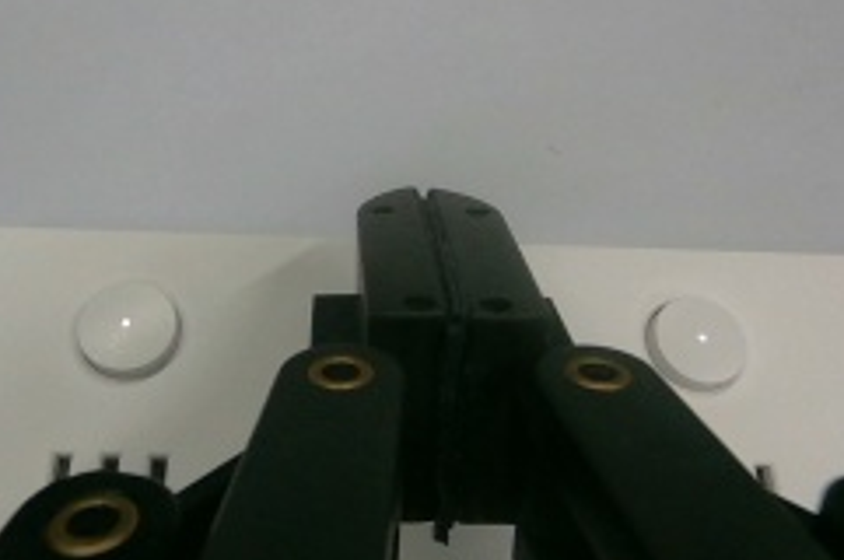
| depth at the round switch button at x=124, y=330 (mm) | 108 |
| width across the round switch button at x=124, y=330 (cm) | 1.5 |
